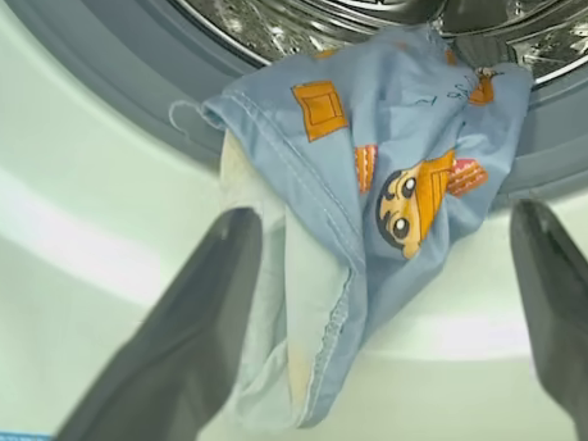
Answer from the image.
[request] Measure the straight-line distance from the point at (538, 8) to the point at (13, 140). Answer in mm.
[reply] 435
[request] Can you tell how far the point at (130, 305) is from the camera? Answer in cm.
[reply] 31.1
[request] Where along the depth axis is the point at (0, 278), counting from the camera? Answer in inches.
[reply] 12.1
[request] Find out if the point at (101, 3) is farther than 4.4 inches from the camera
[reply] Yes.
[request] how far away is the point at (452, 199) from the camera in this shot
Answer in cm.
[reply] 25.2
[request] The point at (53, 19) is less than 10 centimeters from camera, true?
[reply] No.
